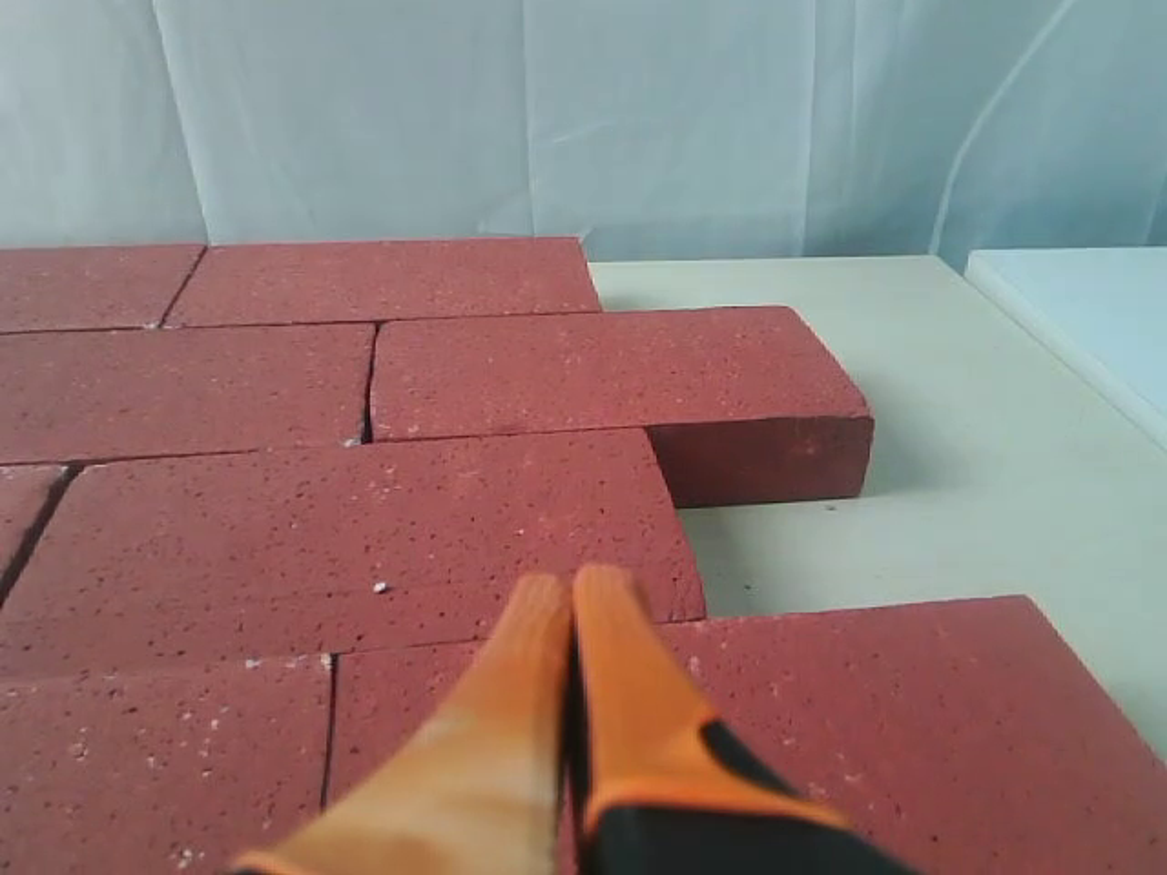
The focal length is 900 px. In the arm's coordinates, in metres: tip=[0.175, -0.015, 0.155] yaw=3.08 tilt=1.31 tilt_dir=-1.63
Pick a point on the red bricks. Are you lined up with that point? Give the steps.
Red bricks: pixel (347, 545)
Where the gripper would land, going straight down: below the image
Offset right in the image ≈ -0.085 m
Offset up in the image ≈ 0.162 m
Image right, in the arm's axes = (cos(yaw), sin(yaw)) = (cos(3.08), sin(3.08)) = (-0.998, 0.062)
Image up, in the arm's axes = (-sin(yaw), cos(yaw)) = (-0.062, -0.998)
Move = offset right × image right + offset up × image up = -0.085 × (-0.998, 0.062) + 0.162 × (-0.062, -0.998) = (0.075, -0.167) m
New position = tip + move = (0.175, -0.015) + (0.075, -0.167) = (0.250, -0.182) m
Length of the move = √(0.075² + (-0.167)²) = 0.183 m
Lined up (within 0.02 m)? 0.183 ≥ 0.02, so no
